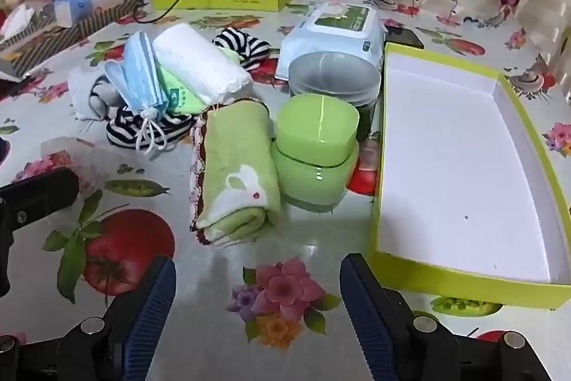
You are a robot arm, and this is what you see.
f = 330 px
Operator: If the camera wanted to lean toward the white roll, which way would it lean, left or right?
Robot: Left.
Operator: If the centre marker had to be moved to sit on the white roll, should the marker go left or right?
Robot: Left.
